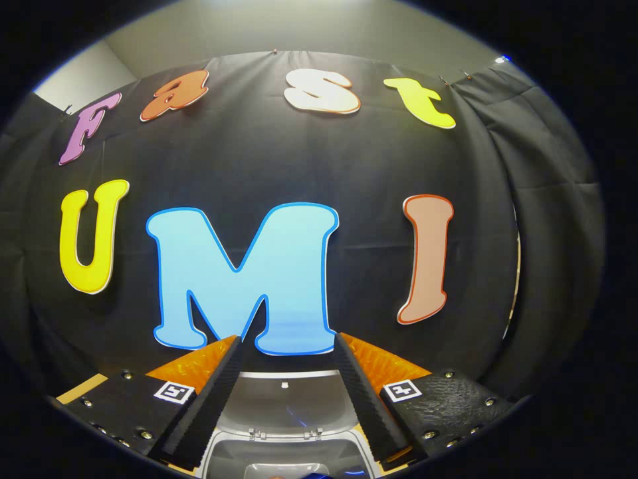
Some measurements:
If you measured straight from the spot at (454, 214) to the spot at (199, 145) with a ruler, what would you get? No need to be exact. 58cm.
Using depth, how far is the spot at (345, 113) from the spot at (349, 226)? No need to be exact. 29cm.
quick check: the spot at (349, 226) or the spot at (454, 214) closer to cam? The spot at (349, 226).
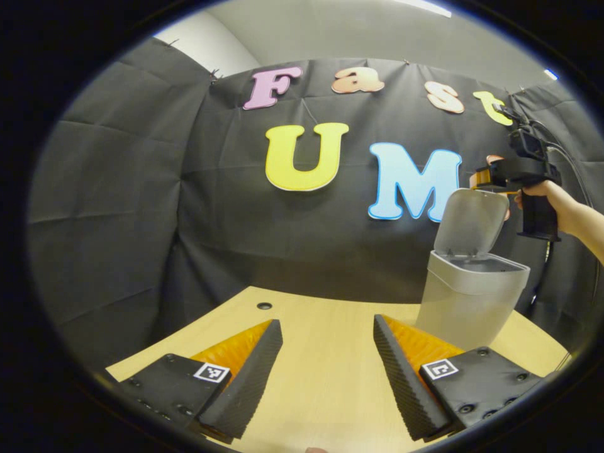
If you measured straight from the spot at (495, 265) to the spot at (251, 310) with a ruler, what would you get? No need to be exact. 80cm.
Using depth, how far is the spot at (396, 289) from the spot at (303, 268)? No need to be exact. 39cm.
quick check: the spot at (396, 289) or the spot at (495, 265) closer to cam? The spot at (495, 265).
